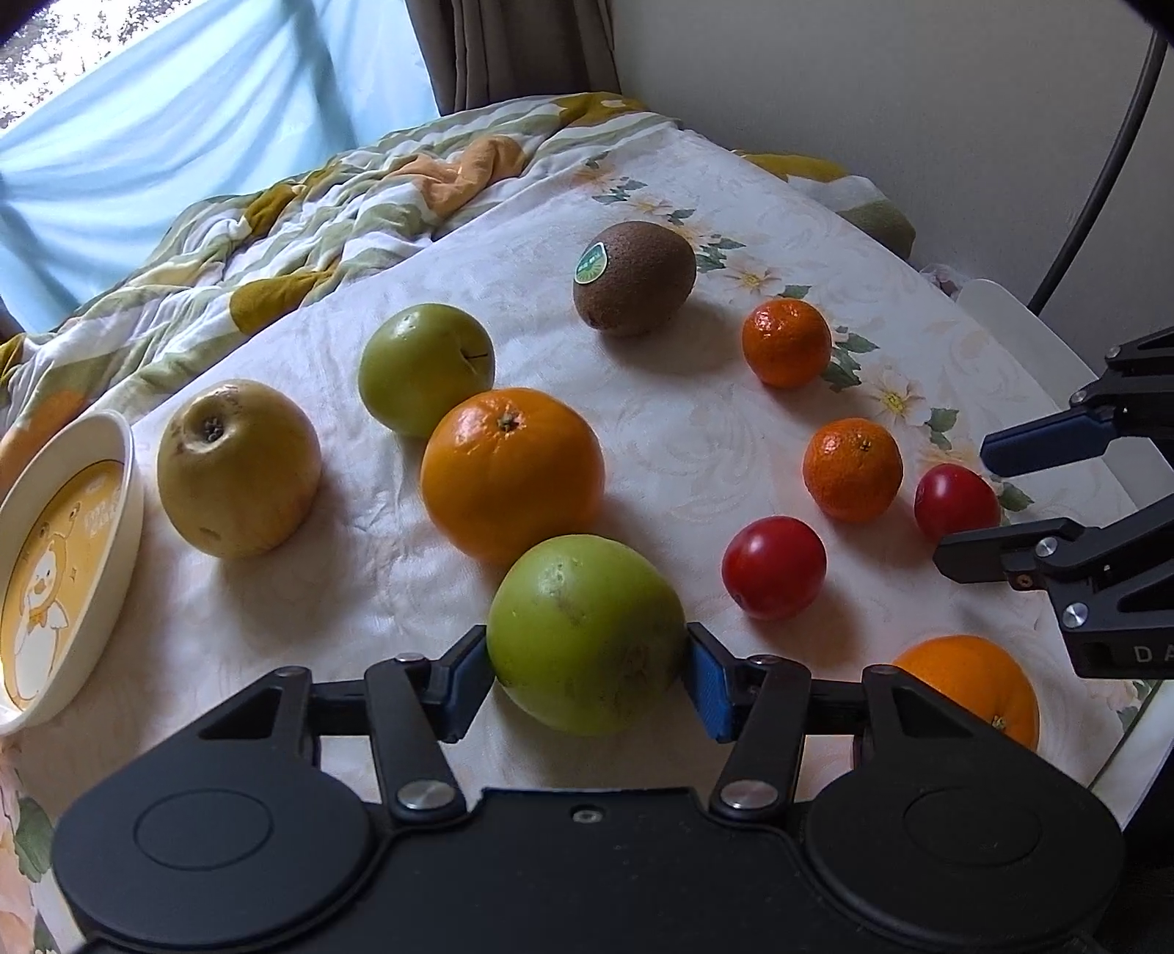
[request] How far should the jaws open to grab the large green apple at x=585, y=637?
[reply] 0.046 meters
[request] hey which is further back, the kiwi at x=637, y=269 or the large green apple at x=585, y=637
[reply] The kiwi
